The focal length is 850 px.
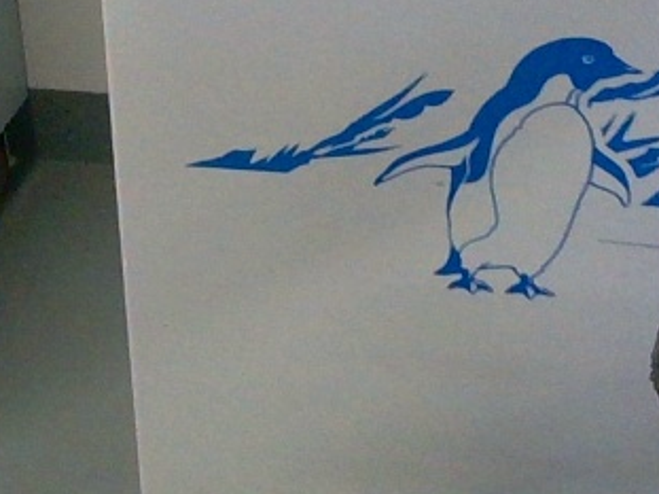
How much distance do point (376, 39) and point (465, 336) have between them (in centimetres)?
15.6

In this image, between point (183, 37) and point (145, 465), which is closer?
point (183, 37)

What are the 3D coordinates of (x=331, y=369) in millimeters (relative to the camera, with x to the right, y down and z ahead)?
(0, 60, 427)

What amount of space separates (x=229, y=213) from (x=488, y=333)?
0.437 ft

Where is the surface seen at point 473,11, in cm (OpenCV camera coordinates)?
(5.3, -8.7, 31.3)

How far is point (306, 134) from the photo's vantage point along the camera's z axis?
1.137 ft

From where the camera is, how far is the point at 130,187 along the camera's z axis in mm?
375

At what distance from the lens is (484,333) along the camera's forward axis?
40.8 cm

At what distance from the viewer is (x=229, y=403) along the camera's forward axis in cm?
44.8

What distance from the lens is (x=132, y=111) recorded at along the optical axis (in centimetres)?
34.6

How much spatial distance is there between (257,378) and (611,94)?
0.218 metres

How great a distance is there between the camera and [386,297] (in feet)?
1.312

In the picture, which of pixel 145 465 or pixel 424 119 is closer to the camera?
pixel 424 119

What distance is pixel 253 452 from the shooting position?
46.8cm

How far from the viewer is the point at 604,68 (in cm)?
32.3

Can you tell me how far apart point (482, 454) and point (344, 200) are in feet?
0.547

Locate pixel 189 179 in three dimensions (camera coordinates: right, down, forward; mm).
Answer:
(-62, -30, 369)

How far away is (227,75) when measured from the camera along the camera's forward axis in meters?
0.341

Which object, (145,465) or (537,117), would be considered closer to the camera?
(537,117)

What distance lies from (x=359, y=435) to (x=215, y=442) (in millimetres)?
79

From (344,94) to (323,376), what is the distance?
15.7 centimetres
